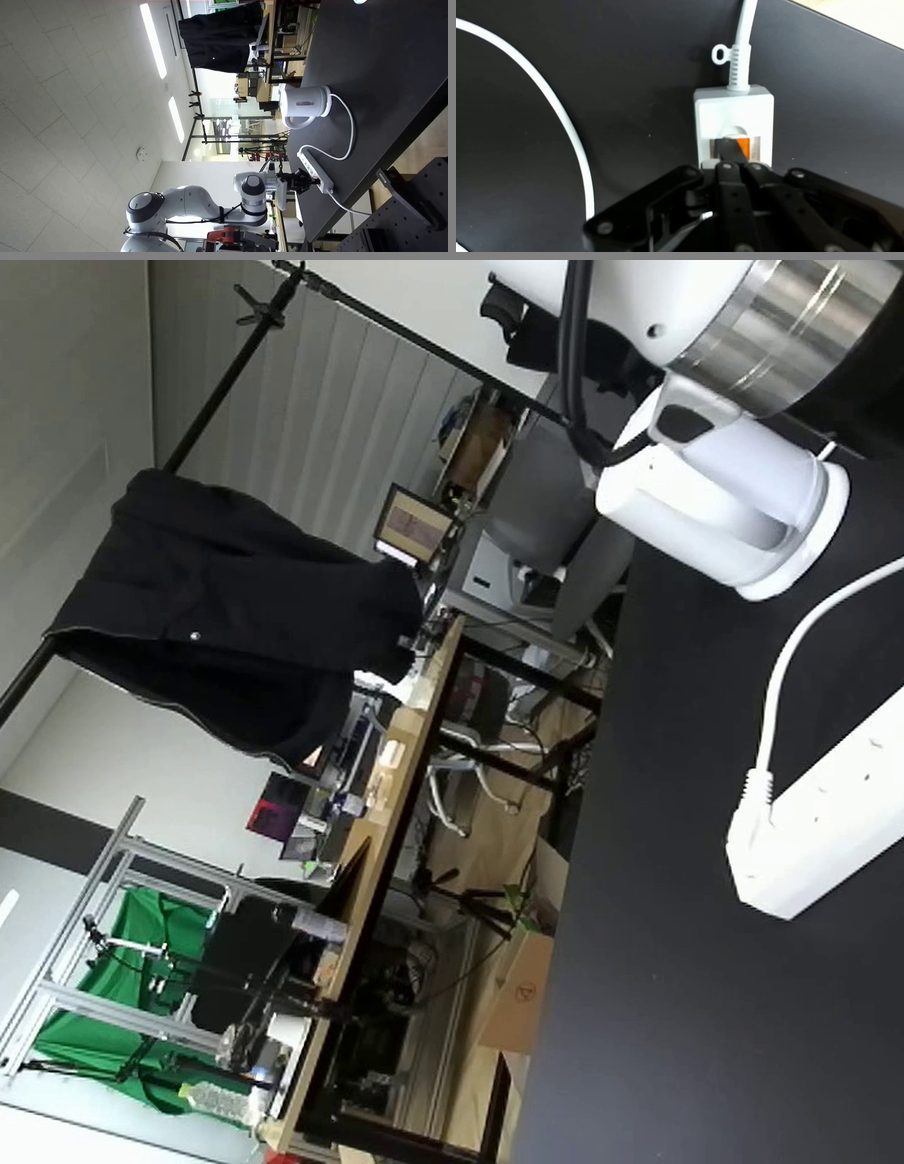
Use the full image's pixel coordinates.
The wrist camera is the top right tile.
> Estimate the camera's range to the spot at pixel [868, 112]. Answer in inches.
7.9 in
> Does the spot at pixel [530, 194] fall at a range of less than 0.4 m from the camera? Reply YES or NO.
YES
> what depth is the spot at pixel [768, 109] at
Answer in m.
0.164 m
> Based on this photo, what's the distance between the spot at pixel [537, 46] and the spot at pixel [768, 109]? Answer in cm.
17.2 cm
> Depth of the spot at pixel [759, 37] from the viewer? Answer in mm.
185 mm
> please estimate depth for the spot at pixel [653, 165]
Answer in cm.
22.2 cm
